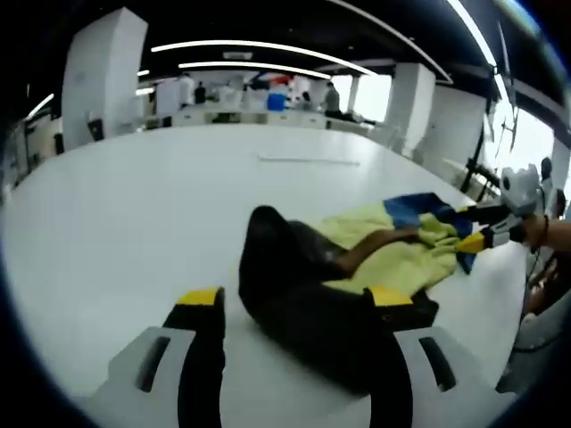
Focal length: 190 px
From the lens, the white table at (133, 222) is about 0.2 meters away.
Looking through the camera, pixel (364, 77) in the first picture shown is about 4.7 meters away.
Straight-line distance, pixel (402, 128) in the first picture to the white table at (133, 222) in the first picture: 4.9 meters.
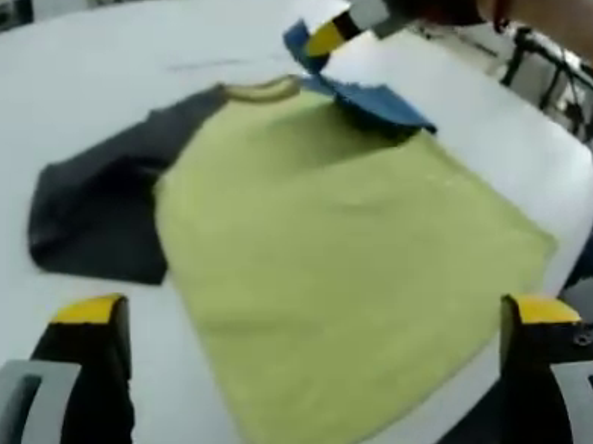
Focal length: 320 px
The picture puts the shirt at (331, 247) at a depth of 0.3 meters.
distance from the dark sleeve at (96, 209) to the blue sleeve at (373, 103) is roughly 0.4 meters
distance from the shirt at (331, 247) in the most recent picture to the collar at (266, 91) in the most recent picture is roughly 0.3 meters
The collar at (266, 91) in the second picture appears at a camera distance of 0.4 meters.
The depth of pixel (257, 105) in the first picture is 2.2 meters.
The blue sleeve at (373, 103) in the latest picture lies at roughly 0.4 meters from the camera.
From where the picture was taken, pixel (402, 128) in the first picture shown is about 3.6 meters away.
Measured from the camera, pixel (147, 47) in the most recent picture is 0.5 meters away.
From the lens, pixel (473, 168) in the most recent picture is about 0.4 meters away.
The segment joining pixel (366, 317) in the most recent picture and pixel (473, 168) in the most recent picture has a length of 0.3 meters.
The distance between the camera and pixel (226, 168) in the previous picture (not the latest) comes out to 0.4 meters.
